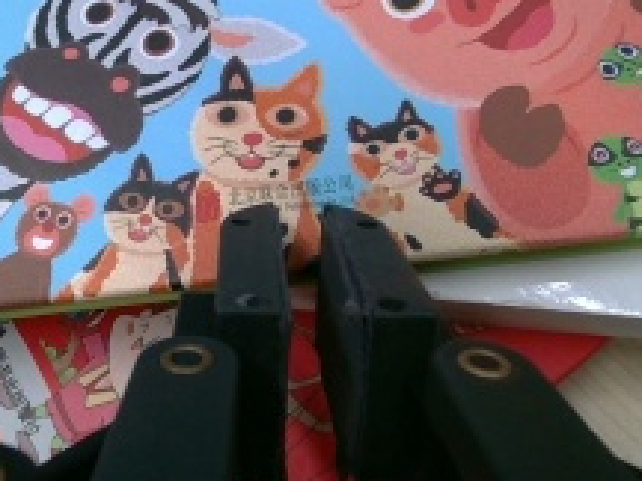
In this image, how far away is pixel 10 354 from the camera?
129mm

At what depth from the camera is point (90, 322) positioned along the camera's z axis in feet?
0.407

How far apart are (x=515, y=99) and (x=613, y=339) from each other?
57 mm

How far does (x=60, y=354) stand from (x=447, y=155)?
0.085m

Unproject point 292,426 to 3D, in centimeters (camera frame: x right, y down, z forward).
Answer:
(-0.5, 2.9, 10.4)

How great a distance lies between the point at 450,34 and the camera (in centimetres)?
11.2

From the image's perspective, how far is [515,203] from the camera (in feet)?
0.326

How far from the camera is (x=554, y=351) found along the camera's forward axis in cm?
11.8

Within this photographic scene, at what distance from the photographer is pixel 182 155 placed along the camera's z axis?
106 mm

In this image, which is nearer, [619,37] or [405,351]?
[405,351]

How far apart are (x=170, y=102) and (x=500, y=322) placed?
0.219 ft

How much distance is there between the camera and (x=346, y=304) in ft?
0.245

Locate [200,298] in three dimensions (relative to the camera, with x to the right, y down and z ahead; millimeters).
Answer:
(-16, 7, 83)

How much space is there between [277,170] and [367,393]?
0.043 m

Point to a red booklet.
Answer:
(52,399)

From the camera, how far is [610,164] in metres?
0.101
